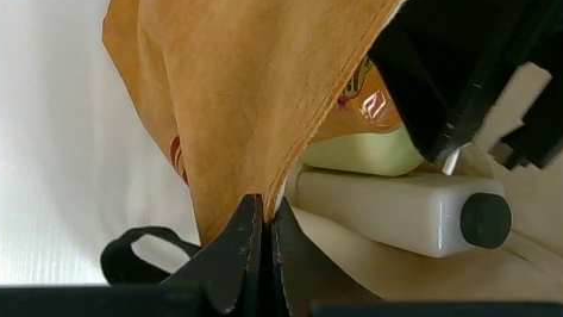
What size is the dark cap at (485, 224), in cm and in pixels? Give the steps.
Real size ≈ 3.5 cm
Edges: (485, 193), (485, 247)
Size in pixels = 247 - 193 = 54 px
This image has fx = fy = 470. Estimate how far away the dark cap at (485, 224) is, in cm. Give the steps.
Distance from the camera = focal length · real size / size in pixels = 470 · 3.5 / 54 = 30.5 cm
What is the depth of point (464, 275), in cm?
30.6
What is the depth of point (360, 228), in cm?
35.7
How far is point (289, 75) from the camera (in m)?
0.13
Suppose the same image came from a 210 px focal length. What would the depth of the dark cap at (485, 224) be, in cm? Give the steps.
Distance from the camera = focal length · real size / size in pixels = 210 · 3.5 / 54 = 13.6 cm
